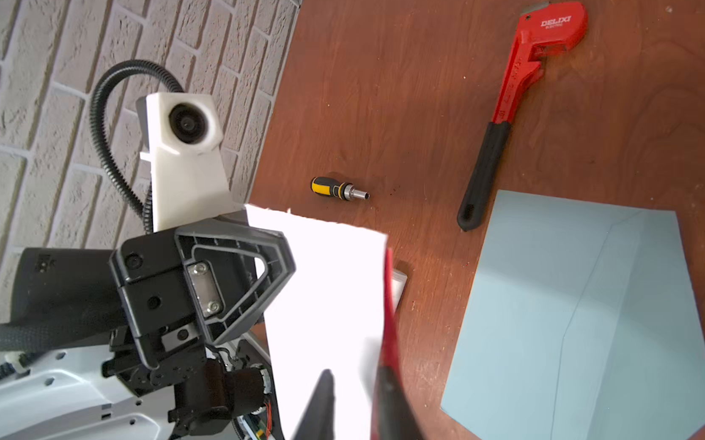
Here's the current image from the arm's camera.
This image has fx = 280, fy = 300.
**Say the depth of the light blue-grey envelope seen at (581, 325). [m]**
0.230 metres

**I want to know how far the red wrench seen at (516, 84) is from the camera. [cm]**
28.4 centimetres

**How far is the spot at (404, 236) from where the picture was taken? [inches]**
14.2 inches

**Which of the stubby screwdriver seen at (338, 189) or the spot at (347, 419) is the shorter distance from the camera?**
The spot at (347, 419)

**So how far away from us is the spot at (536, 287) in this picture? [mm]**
256 millimetres

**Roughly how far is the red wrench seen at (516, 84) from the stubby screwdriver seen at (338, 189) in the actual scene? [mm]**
249 millimetres

